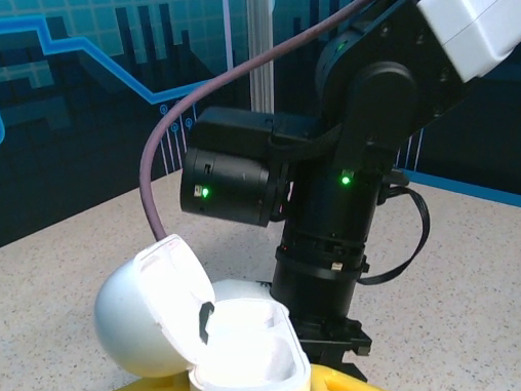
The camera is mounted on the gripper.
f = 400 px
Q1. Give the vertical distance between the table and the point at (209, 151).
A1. 22.4 cm

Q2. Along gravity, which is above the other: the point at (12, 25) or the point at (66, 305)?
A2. the point at (12, 25)

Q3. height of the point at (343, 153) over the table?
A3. 22.9 cm

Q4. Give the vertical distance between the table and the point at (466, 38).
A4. 28.1 cm

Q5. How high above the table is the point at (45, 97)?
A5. 18.9 cm

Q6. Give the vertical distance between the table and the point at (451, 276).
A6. 0.0 cm

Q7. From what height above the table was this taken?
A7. 30.6 cm

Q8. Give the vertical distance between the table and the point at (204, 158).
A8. 22.1 cm

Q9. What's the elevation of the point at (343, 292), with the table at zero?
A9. 13.6 cm

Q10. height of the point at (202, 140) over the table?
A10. 23.0 cm

